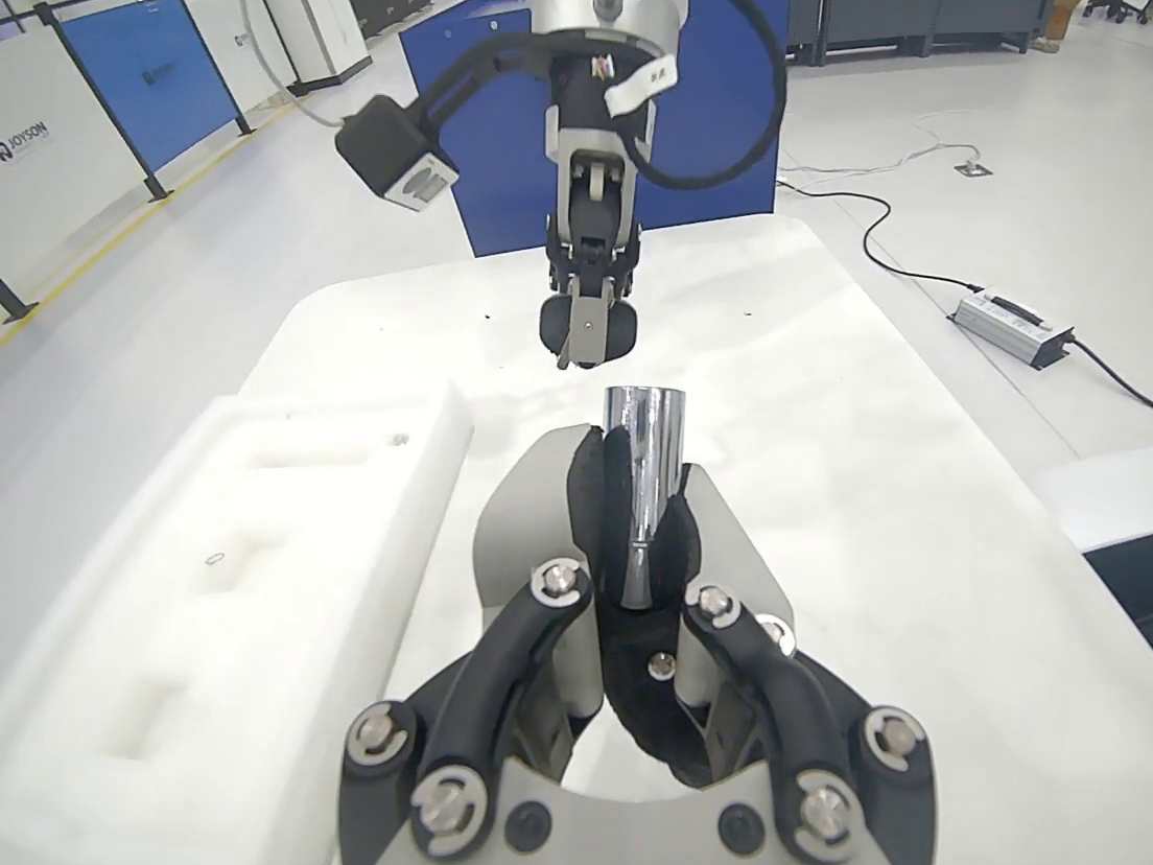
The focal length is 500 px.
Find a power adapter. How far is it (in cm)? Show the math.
Pixel: (1005, 323)
Edges: (957, 305), (1067, 353)
Span in pixels = √((1067 - 957)² + (353 - 305)²) = 120 px
True span ≈ 29.3 cm
Distance = focal length × true span / span in pixels = 500 × 29.3 / 120 = 122.1 cm
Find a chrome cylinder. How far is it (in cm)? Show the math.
Pixel: (642, 419)
Edges: (644, 387), (644, 609)
Span in pixels = 609 - 387 = 222 px
True span ≈ 5.0 cm
Distance = focal length × true span / span in pixels = 500 × 5.0 / 222 = 11.3 cm
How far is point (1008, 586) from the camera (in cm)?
25.7
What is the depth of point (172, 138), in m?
3.28
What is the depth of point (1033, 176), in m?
2.00
